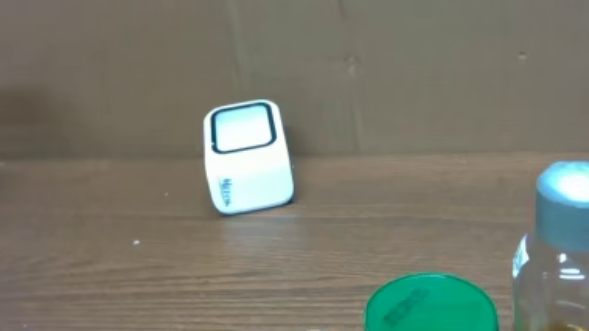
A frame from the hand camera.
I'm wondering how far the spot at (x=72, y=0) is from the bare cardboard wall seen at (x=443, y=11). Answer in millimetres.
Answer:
495 millimetres
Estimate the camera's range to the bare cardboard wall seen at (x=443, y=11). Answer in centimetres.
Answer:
54 centimetres
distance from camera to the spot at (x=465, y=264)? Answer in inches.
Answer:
16 inches
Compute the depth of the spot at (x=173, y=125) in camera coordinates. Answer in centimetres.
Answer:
73 centimetres
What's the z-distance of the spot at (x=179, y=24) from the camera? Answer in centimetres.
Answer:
66 centimetres
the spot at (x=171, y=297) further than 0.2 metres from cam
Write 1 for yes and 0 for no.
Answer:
1
